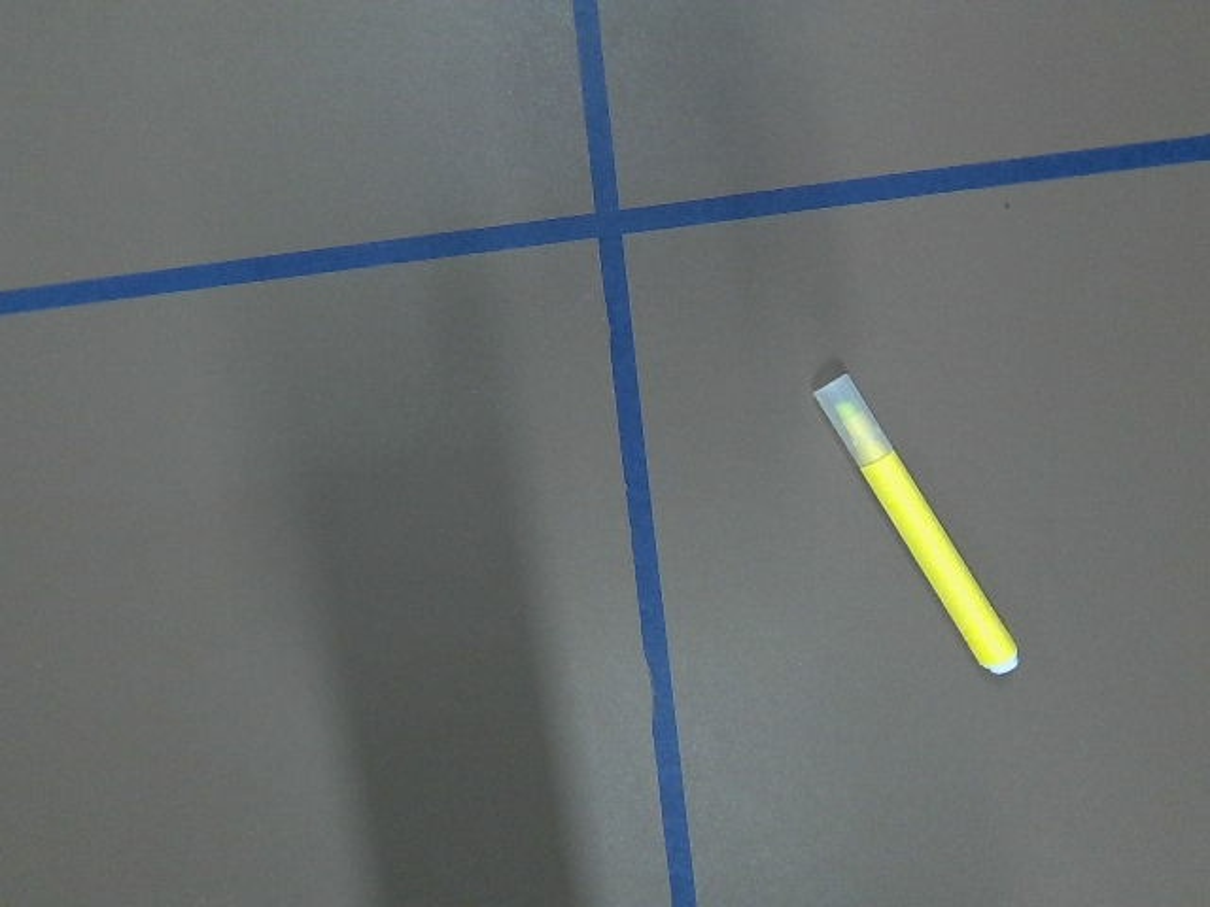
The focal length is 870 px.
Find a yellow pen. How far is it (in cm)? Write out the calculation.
Location: (917, 547)
Endpoints: (828, 380), (1008, 671)
Apparent size = sqrt((1008 - 828)**2 + (671 - 380)**2) = 342 px
True size ~ 13.5 cm
Depth = focal length * true size / apparent size = 870 * 13.5 / 342 = 34.3 cm
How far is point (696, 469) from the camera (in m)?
0.36
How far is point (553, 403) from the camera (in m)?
0.36
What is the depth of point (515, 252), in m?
0.36
